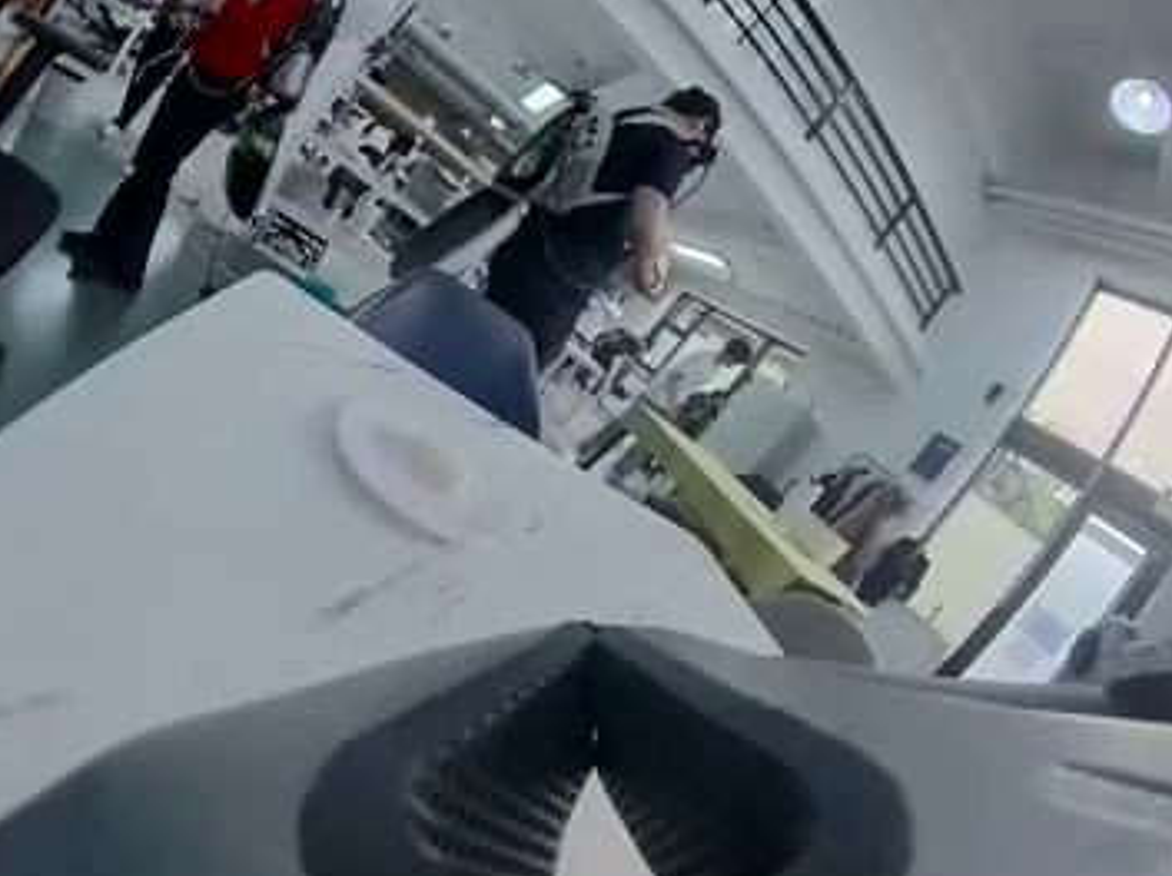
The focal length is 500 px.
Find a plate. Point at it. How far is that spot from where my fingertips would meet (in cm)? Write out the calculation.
Where the fingertips would meet: at (632, 613), depth ~ 11.0 cm
Plate: at (410, 462), depth ~ 34.1 cm
Forward = object depth - fingertip depth = 34.1 - 11.0 = 23.1 cm
Right of the fingertips ~ -14.1 cm
Down from the fingertips ~ 0.4 cm
Distance = sqrt(forward**2 + right**2 + down**2) = sqrt(23.1**2 + (-14.1)**2 + 0.4**2) = 27.1 cm
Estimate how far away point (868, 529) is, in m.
3.815
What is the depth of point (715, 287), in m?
5.873
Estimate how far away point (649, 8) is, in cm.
246.5
